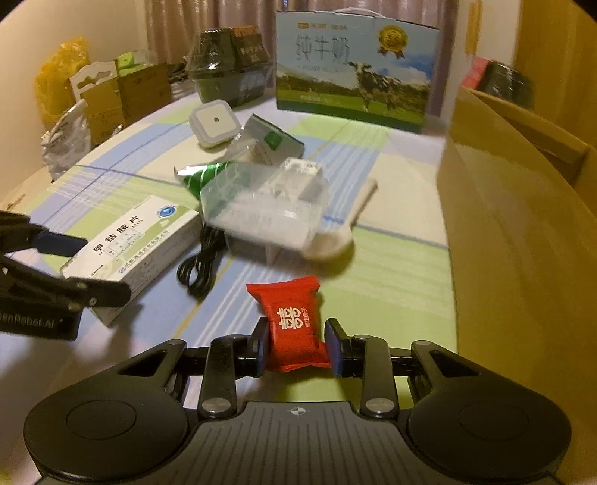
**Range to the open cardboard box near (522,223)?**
Approximately 10.3 cm.

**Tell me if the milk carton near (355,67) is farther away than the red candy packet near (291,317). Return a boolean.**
True

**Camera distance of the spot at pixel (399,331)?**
About 17.5 cm from the camera.

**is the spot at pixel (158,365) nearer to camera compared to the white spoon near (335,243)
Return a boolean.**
True

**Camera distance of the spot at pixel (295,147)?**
About 32.8 cm from the camera.

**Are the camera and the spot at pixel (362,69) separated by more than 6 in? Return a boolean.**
True

